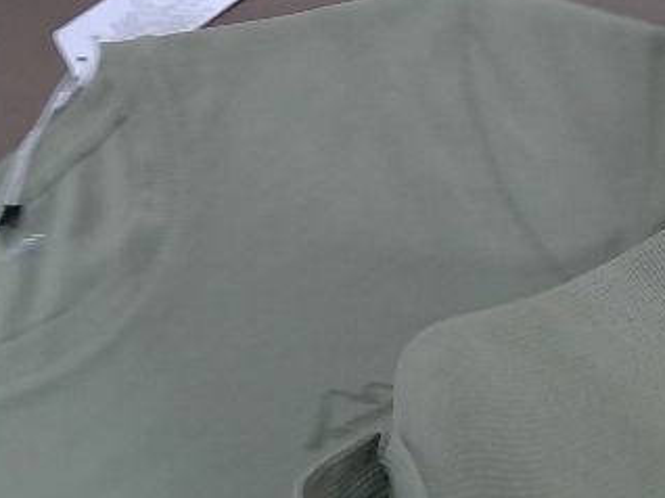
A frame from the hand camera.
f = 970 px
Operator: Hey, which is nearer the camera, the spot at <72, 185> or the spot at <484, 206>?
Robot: spot at <484, 206>
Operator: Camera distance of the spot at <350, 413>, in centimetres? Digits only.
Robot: 38.7
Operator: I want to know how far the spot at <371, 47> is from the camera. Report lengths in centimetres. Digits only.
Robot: 41.0
